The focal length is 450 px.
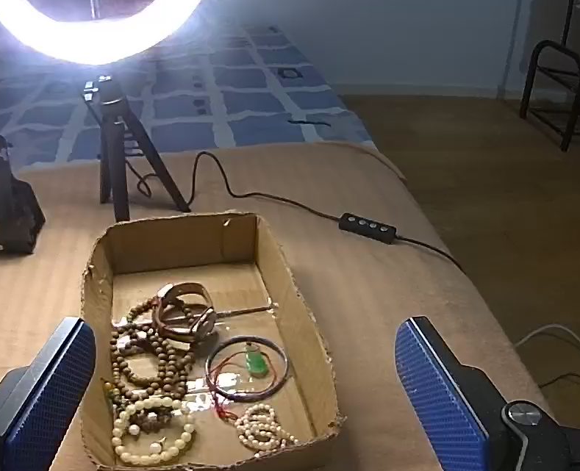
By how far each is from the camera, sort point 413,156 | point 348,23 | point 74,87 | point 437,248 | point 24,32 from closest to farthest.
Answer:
point 24,32 < point 437,248 < point 74,87 < point 413,156 < point 348,23

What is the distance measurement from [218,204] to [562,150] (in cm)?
157.8

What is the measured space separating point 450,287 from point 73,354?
448mm

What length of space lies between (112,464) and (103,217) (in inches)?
13.74

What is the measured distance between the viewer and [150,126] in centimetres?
79.9

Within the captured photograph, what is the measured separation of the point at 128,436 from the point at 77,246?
26.9 cm

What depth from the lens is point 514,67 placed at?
6.280ft

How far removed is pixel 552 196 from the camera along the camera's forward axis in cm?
129.3

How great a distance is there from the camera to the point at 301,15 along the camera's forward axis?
1.611 meters

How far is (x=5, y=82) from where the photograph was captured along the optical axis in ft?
3.281

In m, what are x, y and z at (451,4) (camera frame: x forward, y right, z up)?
(1.681, 0.723, 0.973)

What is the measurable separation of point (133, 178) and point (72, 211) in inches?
4.24

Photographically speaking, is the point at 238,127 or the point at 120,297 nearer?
the point at 120,297

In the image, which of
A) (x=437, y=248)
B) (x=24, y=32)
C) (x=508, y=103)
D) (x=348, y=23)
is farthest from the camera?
(x=508, y=103)

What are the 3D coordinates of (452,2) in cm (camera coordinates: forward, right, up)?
(167.4, 72.5, 98.0)

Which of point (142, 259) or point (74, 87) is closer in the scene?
point (142, 259)

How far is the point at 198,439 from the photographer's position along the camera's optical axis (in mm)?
318

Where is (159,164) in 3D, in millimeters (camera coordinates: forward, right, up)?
(520, -156, 84)

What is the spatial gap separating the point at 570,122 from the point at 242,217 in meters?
1.611

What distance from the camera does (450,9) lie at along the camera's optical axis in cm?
169.3

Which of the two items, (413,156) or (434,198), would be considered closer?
(434,198)

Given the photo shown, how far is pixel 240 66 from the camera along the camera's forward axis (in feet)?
3.667

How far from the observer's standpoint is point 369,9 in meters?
1.647
